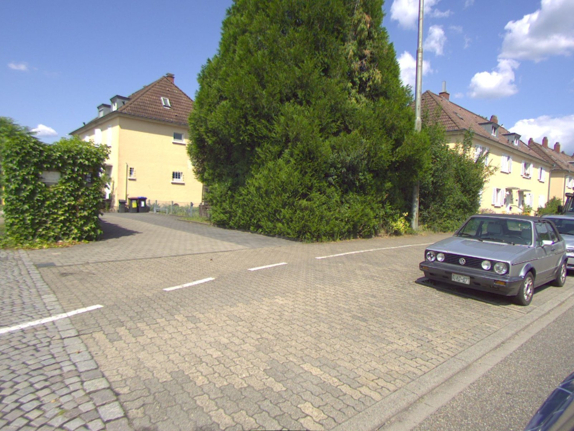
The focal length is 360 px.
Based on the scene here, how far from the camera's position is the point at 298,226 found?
37.8 feet

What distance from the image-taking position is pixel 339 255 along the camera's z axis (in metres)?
9.16

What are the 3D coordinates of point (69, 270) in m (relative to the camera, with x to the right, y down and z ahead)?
(-3.94, 0.96, 6.39)

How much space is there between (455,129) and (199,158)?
17.9 metres

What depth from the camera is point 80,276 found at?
6.04 metres

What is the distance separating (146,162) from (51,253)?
18341 millimetres

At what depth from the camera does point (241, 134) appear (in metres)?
12.1

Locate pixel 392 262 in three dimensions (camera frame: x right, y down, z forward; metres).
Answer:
(2.51, 1.06, 8.51)

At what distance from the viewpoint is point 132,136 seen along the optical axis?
24222 millimetres

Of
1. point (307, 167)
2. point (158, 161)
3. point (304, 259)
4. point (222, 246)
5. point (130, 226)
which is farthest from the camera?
point (158, 161)

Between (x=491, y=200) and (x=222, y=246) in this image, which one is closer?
(x=222, y=246)

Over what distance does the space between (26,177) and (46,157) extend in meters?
0.63

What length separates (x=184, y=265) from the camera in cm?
713

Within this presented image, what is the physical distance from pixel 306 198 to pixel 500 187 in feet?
82.1

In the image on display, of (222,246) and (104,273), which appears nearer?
(104,273)

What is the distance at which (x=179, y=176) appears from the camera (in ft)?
89.4

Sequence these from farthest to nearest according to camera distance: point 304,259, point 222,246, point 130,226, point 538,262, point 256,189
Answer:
point 130,226 → point 256,189 → point 222,246 → point 304,259 → point 538,262

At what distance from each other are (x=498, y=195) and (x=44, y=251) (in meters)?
31.9

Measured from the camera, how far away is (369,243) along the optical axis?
11604mm

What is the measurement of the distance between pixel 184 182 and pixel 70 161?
1799 centimetres

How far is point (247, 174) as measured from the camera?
12.9 metres

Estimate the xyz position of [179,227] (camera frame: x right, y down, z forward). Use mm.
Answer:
(-4243, 475, 14022)

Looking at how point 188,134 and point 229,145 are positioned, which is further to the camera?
point 188,134
